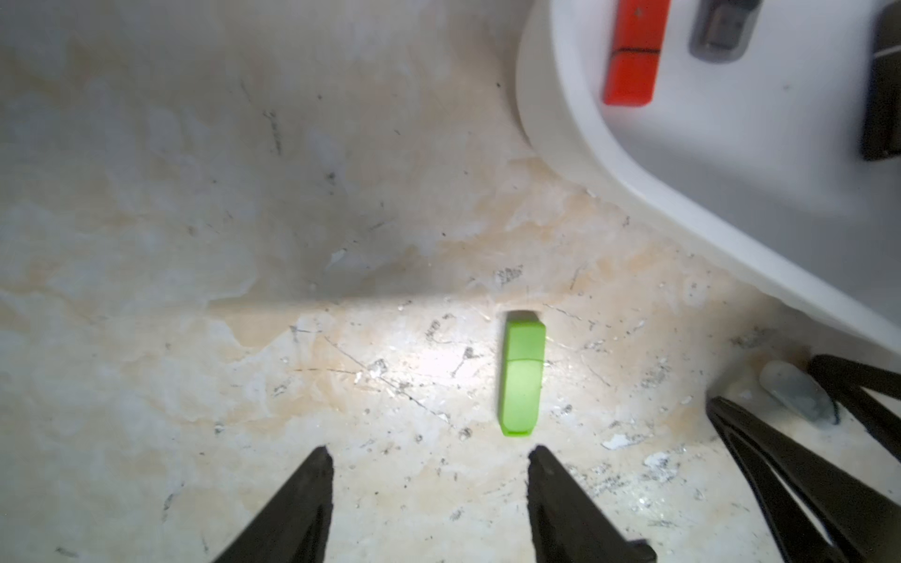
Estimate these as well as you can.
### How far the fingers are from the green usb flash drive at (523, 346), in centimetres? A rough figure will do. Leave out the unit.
7

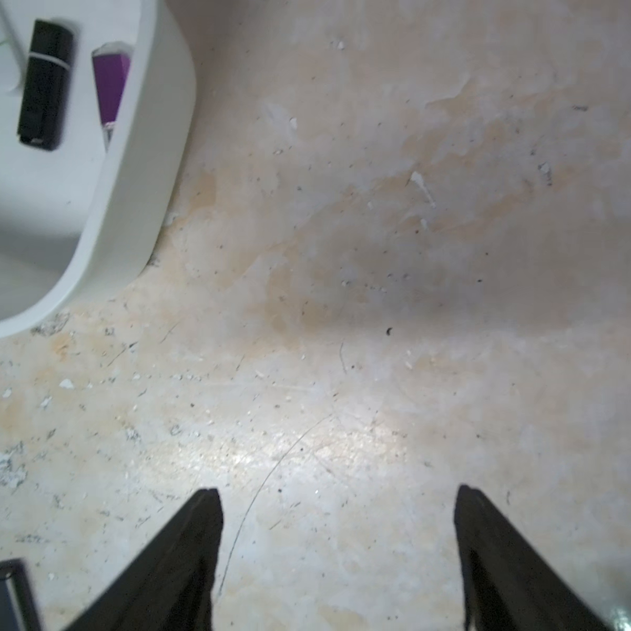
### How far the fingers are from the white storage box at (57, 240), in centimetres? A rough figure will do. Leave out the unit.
19

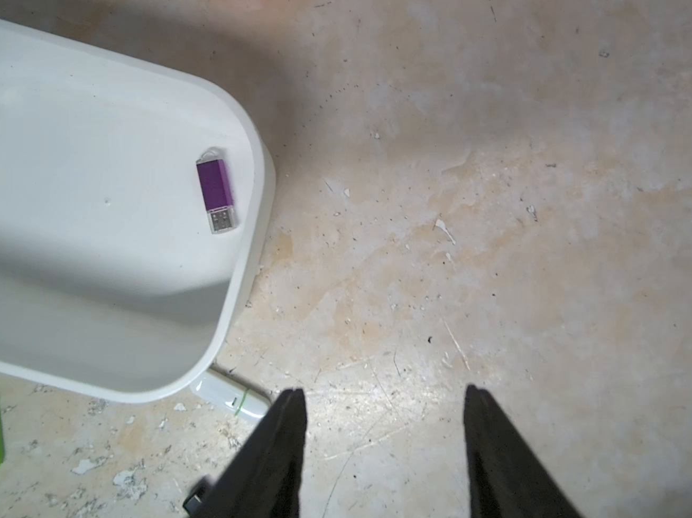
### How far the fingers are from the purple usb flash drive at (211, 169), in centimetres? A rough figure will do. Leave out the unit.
20

